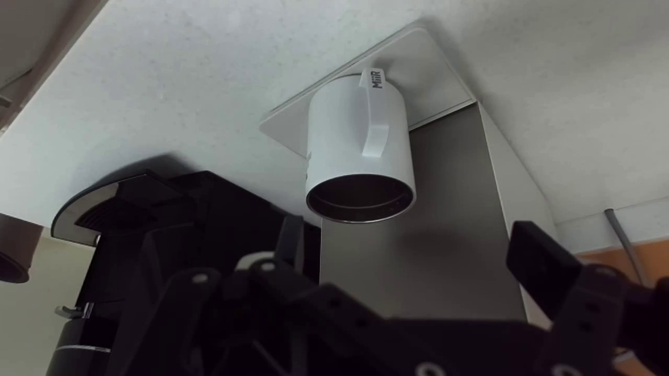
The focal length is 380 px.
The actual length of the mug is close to 122mm.
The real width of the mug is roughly 80mm.
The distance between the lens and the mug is 278mm.
